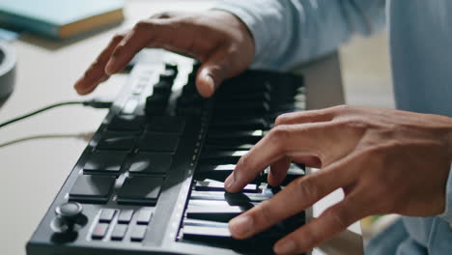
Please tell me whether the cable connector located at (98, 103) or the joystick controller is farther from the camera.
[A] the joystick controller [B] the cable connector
B
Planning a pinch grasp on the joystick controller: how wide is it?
0.7 inches
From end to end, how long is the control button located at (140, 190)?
1.2 inches
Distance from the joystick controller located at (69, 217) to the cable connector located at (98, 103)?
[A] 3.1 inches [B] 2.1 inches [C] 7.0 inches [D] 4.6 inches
C
